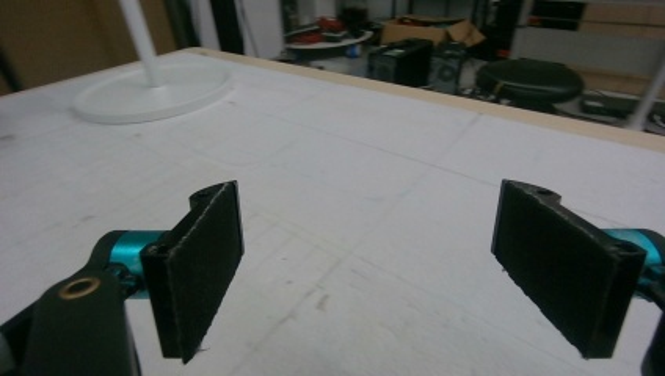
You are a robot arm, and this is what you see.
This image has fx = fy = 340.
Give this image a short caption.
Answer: Open gripper above a bare white tabletop
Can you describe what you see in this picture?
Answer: My two black gripper fingers are open over a scuffed white tabletop, with a white pole on a base at the far left and a cluttered room with an open cardboard box behind.
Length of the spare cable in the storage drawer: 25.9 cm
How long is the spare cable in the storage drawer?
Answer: The spare cable in the storage drawer is 25.9 cm long.
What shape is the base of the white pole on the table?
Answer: The base is round and flat, like a disc.
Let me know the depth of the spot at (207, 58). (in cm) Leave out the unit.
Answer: 63.8
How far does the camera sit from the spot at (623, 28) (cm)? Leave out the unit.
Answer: 172.7
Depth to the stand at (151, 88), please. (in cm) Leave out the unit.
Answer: 47.4
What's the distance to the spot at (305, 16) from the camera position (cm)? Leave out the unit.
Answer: 301.9
